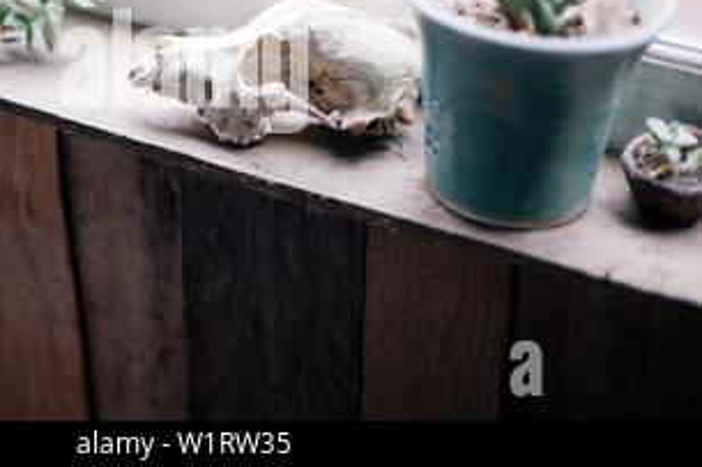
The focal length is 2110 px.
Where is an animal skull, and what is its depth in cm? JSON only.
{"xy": [291, 72], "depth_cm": 109.9}
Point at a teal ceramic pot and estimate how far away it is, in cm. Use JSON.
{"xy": [521, 97], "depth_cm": 97.5}
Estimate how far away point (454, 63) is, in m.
0.986
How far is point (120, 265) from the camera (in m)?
1.233
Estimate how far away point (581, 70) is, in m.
0.962
